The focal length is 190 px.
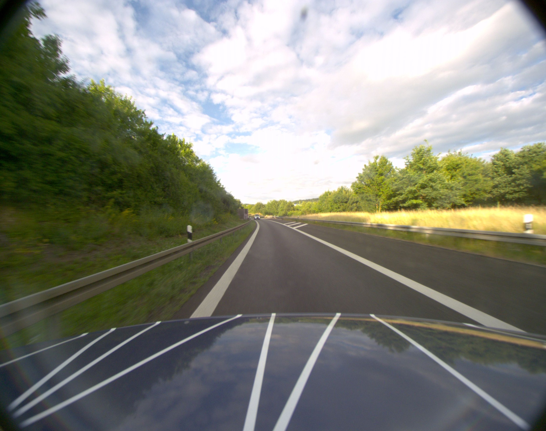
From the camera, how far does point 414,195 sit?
20.4 metres

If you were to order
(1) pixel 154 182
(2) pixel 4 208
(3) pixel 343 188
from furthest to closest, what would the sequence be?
(3) pixel 343 188
(1) pixel 154 182
(2) pixel 4 208

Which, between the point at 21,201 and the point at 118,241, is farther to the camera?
the point at 118,241

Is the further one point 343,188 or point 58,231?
point 343,188

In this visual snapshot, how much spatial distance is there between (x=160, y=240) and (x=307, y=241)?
25.8 feet

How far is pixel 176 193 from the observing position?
13641 millimetres

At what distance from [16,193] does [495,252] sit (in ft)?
49.3

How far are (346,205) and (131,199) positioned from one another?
140ft

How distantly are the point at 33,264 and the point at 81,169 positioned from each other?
426 cm

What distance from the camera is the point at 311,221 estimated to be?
30.2m

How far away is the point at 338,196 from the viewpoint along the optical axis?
149 feet

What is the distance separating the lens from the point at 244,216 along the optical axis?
55456 mm

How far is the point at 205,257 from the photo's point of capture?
7449 mm

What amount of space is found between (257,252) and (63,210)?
7191 mm

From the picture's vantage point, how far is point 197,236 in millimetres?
13078

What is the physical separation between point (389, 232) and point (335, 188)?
139 feet

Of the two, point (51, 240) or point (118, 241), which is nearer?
point (51, 240)

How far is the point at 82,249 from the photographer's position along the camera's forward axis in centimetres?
571

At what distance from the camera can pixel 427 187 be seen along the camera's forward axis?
21.1m

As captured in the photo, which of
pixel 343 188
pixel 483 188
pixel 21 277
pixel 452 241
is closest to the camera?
pixel 21 277

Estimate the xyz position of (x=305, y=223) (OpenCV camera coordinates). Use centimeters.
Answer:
(487, 96, 2970)

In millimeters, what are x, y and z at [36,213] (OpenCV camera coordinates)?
(-7029, -109, 5668)

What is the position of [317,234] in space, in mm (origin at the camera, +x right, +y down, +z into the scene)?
(3323, 1287, 14833)
